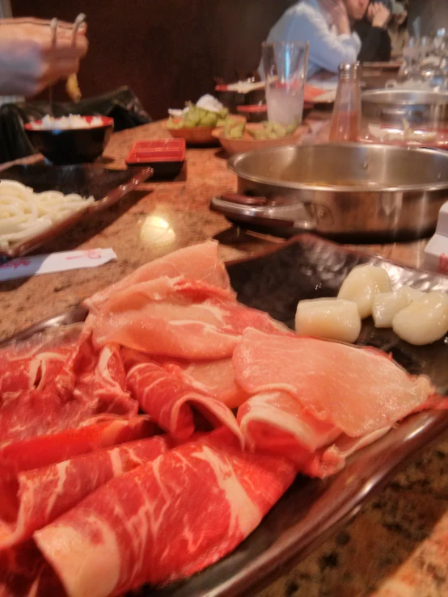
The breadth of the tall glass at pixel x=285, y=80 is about 0.07 metres.
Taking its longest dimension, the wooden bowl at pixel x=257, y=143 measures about 0.14 metres.
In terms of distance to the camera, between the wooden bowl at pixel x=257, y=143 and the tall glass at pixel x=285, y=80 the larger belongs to the tall glass.
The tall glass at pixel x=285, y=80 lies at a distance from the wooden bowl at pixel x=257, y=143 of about 0.23 metres.
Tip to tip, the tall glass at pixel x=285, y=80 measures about 0.15 metres.
